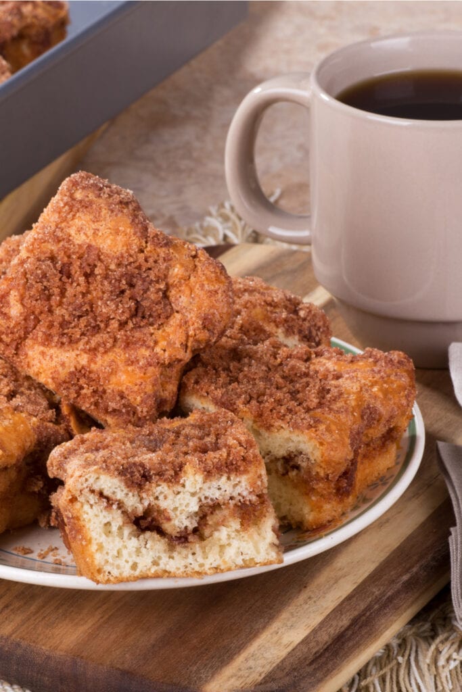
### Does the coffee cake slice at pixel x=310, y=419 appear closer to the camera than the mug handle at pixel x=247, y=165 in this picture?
yes

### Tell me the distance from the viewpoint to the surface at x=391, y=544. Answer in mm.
The camera is 513 millimetres from the surface at x=391, y=544.

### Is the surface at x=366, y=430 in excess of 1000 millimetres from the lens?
no

